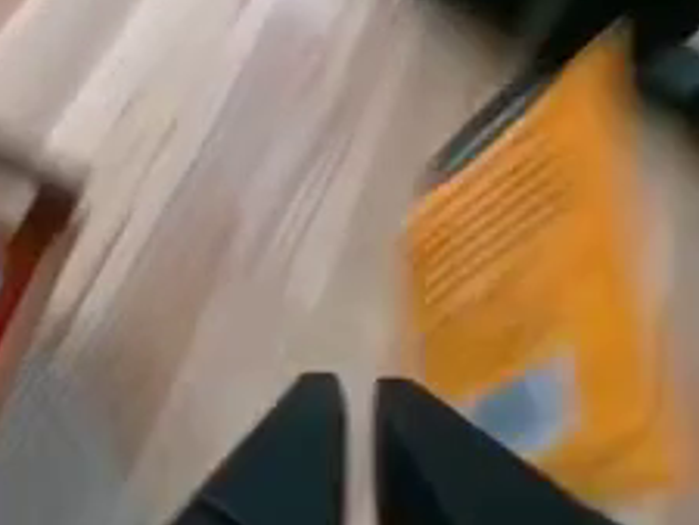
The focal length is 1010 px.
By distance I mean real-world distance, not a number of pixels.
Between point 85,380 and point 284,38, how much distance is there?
0.748ft

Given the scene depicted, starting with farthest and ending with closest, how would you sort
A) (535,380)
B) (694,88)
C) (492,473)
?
(694,88) > (535,380) > (492,473)

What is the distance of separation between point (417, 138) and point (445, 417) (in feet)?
1.430

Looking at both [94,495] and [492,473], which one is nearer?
[492,473]

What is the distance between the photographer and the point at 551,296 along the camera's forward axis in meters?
0.147

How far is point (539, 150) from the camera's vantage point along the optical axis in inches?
6.25

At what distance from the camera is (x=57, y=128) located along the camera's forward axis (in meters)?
0.421

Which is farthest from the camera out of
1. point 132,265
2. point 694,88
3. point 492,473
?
point 694,88

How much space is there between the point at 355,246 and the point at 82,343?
14.1 centimetres

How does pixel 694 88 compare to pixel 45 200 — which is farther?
pixel 694 88

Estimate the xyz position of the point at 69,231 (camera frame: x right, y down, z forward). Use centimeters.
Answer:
(-9.4, -1.0, 33.2)

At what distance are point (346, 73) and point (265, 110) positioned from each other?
0.062 metres

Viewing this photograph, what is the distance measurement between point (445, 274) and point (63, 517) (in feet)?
0.686

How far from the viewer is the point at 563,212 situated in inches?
5.90

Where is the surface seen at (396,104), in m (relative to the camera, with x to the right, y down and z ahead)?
(0.023, -0.083, 0.529)

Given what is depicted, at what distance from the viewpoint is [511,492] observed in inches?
3.11

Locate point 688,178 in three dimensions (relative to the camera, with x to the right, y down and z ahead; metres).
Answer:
(0.200, -0.050, 0.612)

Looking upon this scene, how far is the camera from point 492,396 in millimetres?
154

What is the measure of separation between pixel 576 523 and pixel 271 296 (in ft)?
1.164

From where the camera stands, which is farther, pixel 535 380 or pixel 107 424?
pixel 107 424

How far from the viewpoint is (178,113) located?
0.457m

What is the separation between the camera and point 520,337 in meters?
0.151

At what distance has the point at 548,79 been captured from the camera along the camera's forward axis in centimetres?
16.3
